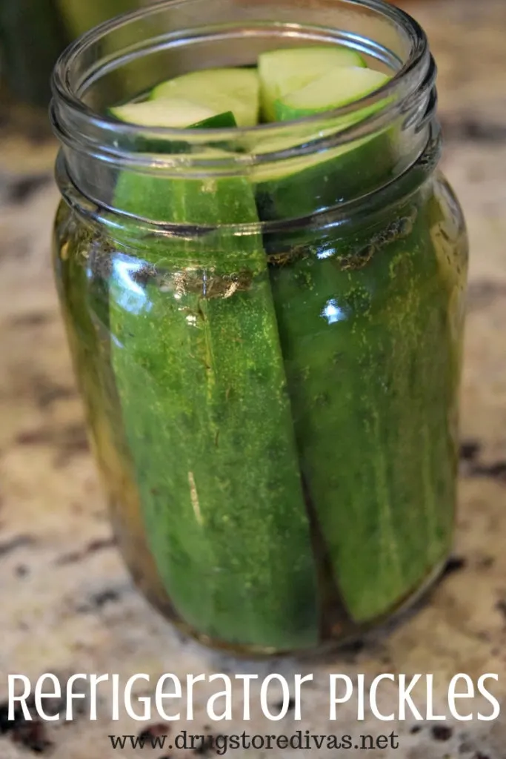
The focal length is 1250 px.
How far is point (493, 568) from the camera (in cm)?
30.9
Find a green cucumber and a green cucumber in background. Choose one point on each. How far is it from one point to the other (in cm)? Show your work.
Green cucumber: at (362, 359), depth ≈ 25.3 cm
Green cucumber in background: at (212, 416), depth ≈ 25.3 cm
Difference in the image plane ≈ 3.3 cm
Depth difference = 25.3 − 25.3 = 0.0 cm
Straight-line distance = √(difference in the image plane² + depth difference²) = √(3.3² + 0.0²) = 3.3 cm
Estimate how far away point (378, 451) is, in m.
0.27
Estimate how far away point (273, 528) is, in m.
0.27
